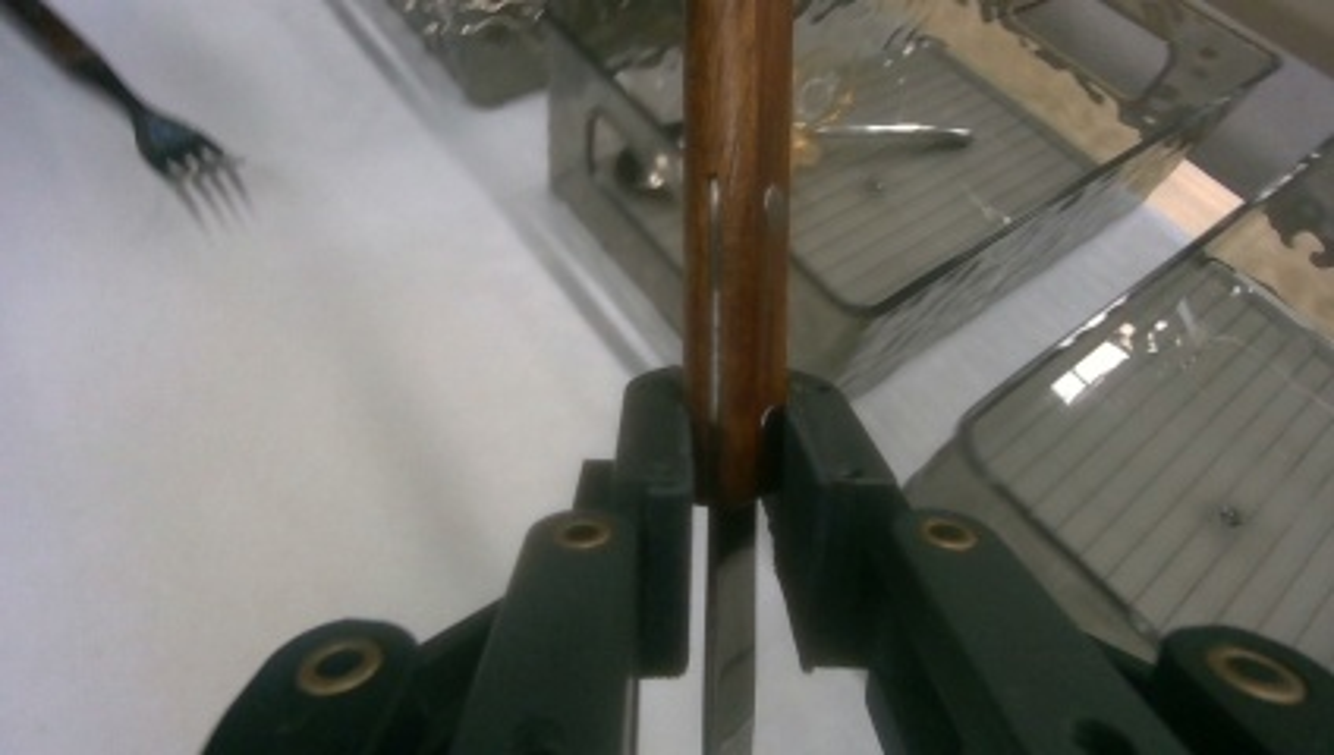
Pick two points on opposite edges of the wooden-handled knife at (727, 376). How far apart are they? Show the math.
True span ≈ 1.3 cm
Opposite edges: (687, 376), (784, 377)
Span in pixels = √((784 − 687)² + (377 − 376)²) = 97 px
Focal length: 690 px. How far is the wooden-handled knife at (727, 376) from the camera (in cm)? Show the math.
Distance = focal length × true span / span in pixels = 690 × 1.3 / 97 = 9.2 cm
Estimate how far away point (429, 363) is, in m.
0.234
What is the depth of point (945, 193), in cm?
31.8
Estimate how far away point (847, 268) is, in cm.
28.3
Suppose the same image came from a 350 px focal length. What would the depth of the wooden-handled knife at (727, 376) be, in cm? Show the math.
Distance = focal length × true span / span in pixels = 350 × 1.3 / 97 = 4.7 cm
